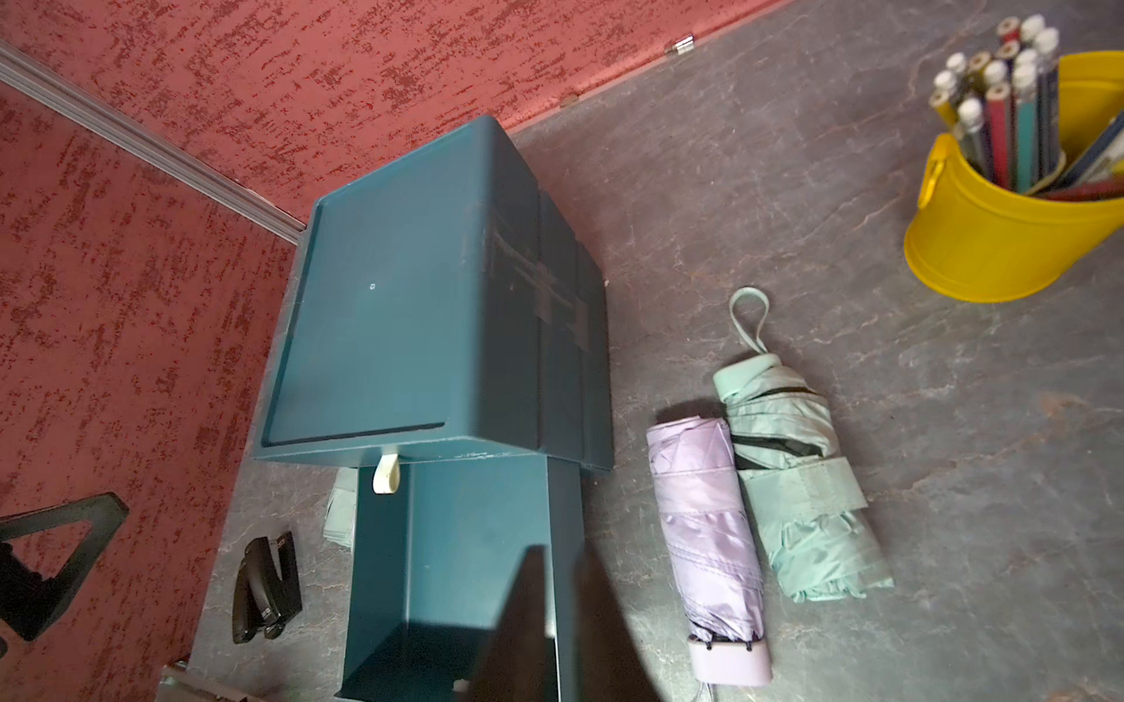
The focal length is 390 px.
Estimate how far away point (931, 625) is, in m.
0.26
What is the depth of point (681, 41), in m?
0.51
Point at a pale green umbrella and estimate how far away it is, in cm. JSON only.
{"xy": [805, 498], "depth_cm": 26.6}
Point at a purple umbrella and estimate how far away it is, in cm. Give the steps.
Location: (704, 522)
Edges: (671, 563), (753, 545)
Apparent size = sqrt((753 - 671)**2 + (563 - 545)**2) = 84 px
True size ~ 5.9 cm
Distance from the camera = focal length * true size / apparent size = 390 * 5.9 / 84 = 27.4 cm
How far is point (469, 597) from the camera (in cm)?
32.8
